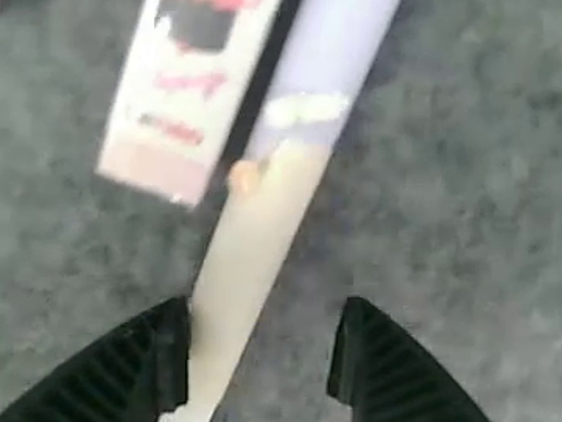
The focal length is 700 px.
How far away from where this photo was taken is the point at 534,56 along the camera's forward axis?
0.343ft

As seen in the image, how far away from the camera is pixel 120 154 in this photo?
0.101 meters

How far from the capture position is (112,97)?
0.369 feet

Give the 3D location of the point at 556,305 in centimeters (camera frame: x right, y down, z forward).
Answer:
(4.8, 1.6, 12.5)

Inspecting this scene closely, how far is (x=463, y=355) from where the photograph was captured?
0.132 meters

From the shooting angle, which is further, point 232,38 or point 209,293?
point 209,293

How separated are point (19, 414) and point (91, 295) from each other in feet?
0.127

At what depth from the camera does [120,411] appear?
10.0cm

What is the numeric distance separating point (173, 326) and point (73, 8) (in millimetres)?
53

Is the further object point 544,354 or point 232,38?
point 544,354

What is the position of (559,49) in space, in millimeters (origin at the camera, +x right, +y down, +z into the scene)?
(40, -23, 104)

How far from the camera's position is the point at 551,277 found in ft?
0.400

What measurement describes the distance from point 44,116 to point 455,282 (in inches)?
2.98

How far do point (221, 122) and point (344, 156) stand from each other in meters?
0.026

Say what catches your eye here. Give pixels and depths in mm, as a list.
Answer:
- loose pen (346, 7): 94 mm

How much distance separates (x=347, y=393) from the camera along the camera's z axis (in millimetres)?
112

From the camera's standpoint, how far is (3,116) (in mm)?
116
